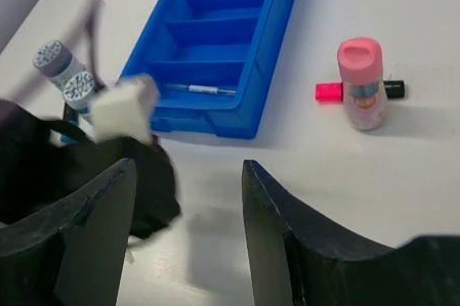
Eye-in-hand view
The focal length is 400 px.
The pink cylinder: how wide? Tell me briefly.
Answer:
The breadth of the pink cylinder is about 0.038m.
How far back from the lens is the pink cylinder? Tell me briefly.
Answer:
In this image, the depth of the pink cylinder is roughly 0.393m.
